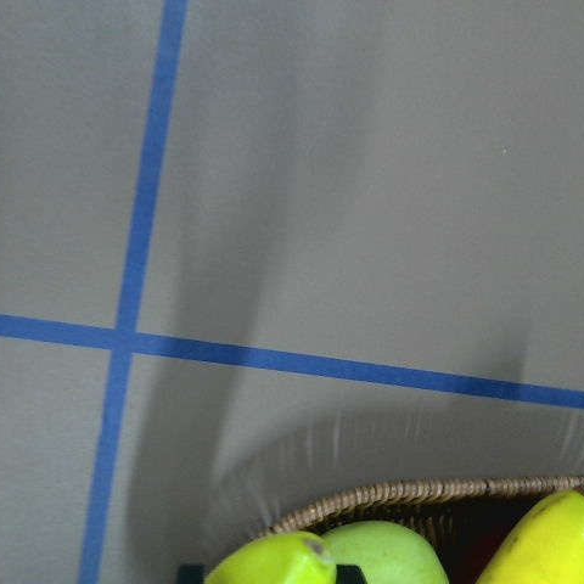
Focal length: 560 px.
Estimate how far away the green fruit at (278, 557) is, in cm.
16.5
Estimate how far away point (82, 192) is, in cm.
25.1
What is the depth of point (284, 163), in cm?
26.5
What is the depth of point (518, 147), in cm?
28.6
